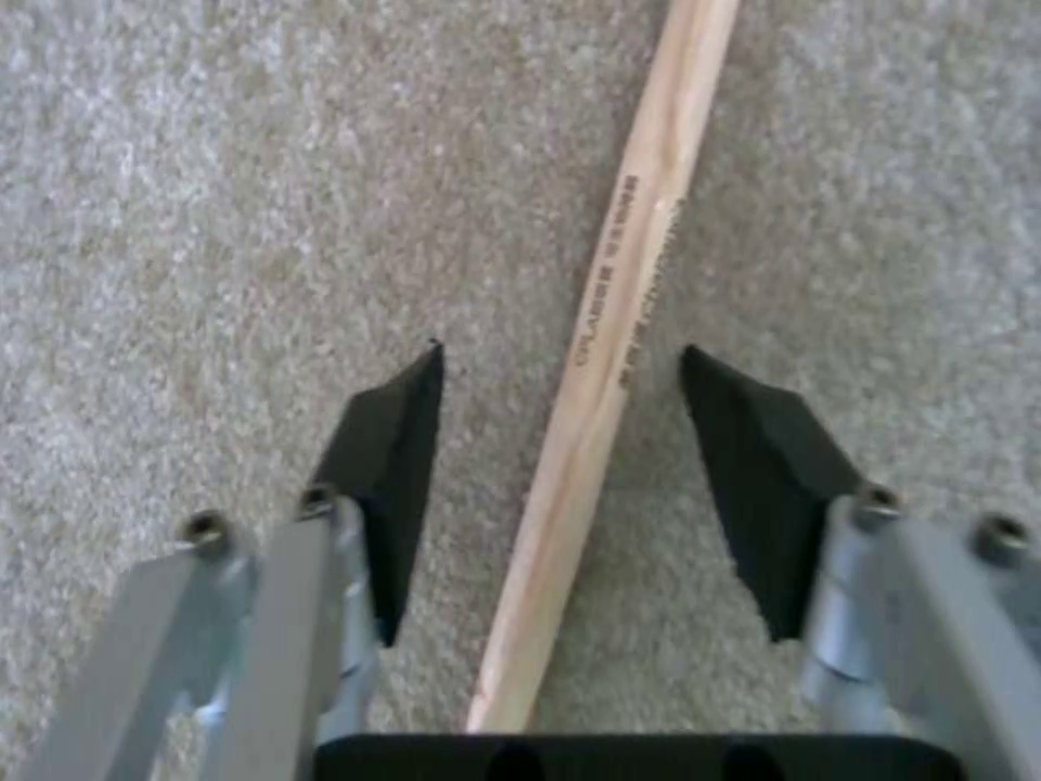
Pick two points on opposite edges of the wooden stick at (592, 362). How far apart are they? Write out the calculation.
Physical size ≈ 1.3 cm
Edges: (570, 356), (630, 373)
Size in pixels = √((630 - 570)² + (373 - 356)²) = 62 px
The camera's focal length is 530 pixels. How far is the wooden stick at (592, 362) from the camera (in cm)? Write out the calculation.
Distance from the camera = focal length · physical size / size in pixels = 530 · 1.3 / 62 = 11.1 cm
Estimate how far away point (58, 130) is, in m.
0.154
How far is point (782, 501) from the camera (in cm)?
8.4
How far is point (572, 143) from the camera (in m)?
0.134
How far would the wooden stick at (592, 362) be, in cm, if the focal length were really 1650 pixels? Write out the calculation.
Distance from the camera = focal length · physical size / size in pixels = 1650 · 1.3 / 62 = 34.6 cm
